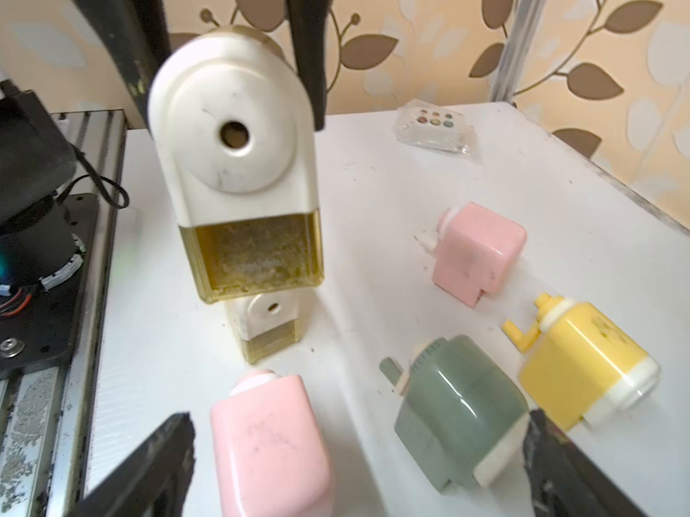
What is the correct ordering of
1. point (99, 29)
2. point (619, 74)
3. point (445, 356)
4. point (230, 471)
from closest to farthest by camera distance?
point (99, 29) → point (230, 471) → point (445, 356) → point (619, 74)

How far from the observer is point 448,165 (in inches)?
21.71

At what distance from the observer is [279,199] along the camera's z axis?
13.4 centimetres

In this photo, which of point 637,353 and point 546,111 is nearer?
point 637,353

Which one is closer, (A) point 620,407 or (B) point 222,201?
(B) point 222,201

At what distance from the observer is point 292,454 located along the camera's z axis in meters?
0.19

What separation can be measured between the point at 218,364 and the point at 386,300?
0.525 ft

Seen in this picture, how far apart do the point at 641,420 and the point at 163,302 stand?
41.9 centimetres

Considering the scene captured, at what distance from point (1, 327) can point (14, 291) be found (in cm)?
3.4

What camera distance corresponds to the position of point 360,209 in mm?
461

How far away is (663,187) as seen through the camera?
52.0cm

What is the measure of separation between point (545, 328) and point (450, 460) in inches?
4.57

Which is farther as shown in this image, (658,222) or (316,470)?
(658,222)

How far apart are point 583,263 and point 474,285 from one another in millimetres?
178

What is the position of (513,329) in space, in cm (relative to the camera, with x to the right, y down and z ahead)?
(15.2, 5.9, 32.9)

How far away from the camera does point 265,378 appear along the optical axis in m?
0.22

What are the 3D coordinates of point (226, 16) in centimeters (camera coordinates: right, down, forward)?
(-17.6, -33.8, 53.3)

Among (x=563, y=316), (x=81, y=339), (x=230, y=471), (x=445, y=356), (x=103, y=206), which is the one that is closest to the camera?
(x=230, y=471)

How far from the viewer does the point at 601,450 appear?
0.28 meters

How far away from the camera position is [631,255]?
44.0 cm

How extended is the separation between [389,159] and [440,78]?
11.83 inches

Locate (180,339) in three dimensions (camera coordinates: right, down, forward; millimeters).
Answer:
(-138, 63, 323)

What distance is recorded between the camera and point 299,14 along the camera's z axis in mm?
117
